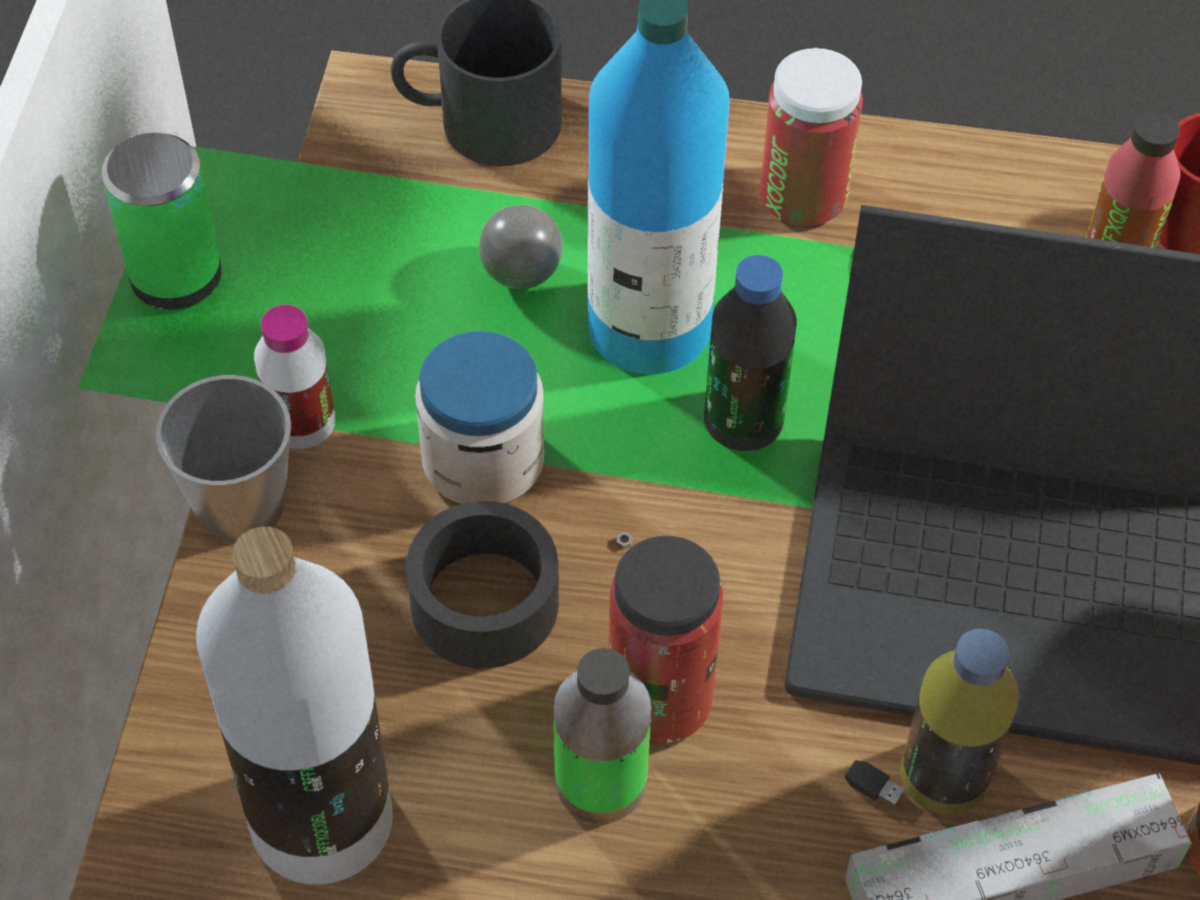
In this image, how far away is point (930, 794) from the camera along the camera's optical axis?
4.476 ft

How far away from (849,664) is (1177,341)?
29.4 centimetres

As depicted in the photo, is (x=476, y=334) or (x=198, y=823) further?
(x=476, y=334)

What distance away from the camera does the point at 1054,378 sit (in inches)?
57.54

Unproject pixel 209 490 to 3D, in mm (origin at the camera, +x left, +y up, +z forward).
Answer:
(248, -26, 1416)

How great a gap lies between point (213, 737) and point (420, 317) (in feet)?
1.160

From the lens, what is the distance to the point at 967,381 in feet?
4.841

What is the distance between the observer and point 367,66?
173.3cm

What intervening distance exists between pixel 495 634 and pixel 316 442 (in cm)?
21.9

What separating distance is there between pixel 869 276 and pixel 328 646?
0.472 metres

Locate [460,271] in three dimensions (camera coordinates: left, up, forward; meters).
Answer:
(0.101, 0.129, 1.618)

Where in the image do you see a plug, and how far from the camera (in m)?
(873, 782), 1.382 m

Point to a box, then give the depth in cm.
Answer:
(1033, 850), 132.5 cm

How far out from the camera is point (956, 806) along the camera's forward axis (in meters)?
1.370

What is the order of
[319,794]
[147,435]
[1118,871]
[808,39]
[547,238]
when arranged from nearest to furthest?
[319,794] → [1118,871] → [547,238] → [147,435] → [808,39]

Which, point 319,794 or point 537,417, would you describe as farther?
point 537,417

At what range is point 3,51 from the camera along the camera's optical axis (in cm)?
272.9

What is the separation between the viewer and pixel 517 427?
1443 millimetres

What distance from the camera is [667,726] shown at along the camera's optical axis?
4.527 feet
